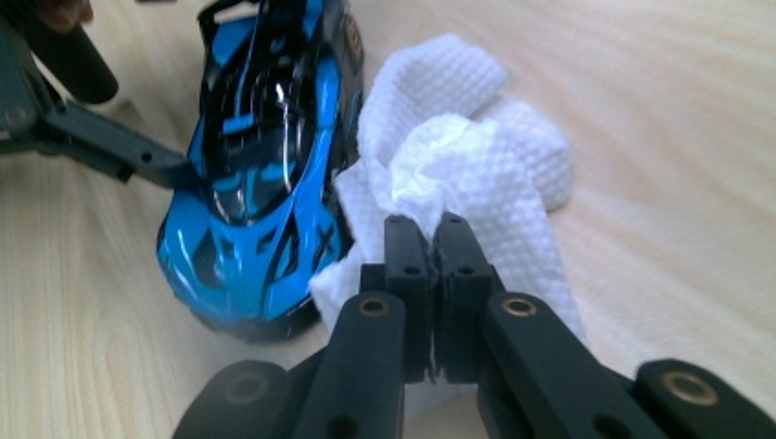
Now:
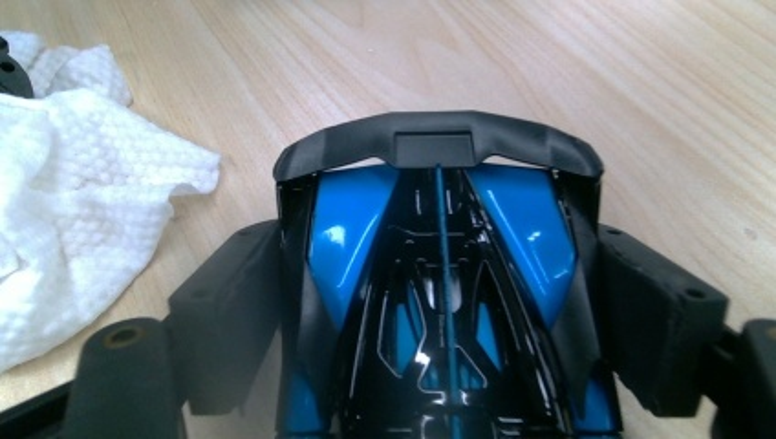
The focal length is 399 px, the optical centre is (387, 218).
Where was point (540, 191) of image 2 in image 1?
out of view
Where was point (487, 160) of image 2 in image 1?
out of view
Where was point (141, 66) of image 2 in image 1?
[167, 35]
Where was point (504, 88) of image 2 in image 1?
out of view
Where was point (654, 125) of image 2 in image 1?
out of view
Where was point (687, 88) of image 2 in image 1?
out of view
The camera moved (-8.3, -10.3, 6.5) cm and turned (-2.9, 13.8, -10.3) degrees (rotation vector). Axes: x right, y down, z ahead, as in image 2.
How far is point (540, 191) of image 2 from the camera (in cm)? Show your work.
Same point in image 1: out of view, so can't triangulate
Estimated depth ≈ 7.3 cm
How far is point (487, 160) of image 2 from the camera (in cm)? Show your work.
Same point in image 1: out of view, so can't triangulate
Estimated depth ≈ 7.6 cm
